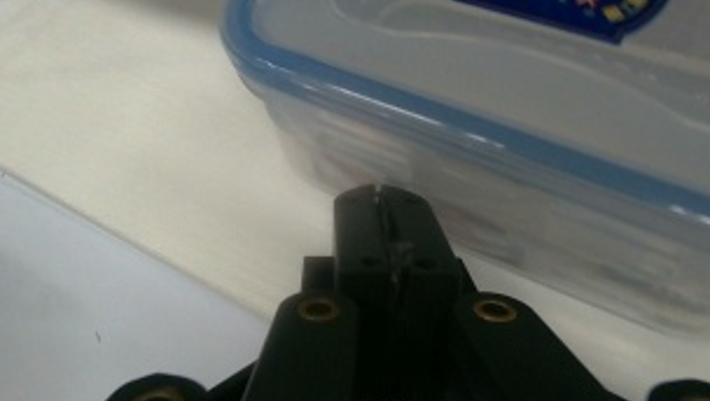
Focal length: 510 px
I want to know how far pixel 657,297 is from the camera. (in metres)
0.11 metres
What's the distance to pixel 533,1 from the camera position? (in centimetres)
9 centimetres
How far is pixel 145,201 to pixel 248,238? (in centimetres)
3 centimetres
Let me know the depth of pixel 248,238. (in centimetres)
13 centimetres
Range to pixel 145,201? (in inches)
6 inches
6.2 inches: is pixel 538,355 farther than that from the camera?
no
